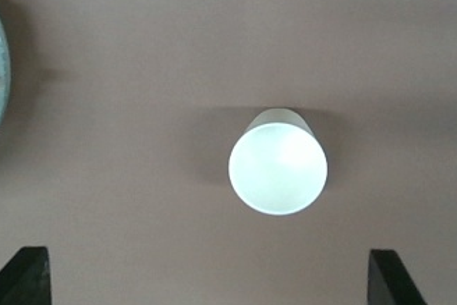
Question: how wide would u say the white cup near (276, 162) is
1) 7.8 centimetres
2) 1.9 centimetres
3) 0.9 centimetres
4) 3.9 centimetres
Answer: 1

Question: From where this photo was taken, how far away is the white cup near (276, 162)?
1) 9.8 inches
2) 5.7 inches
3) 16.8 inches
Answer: 3

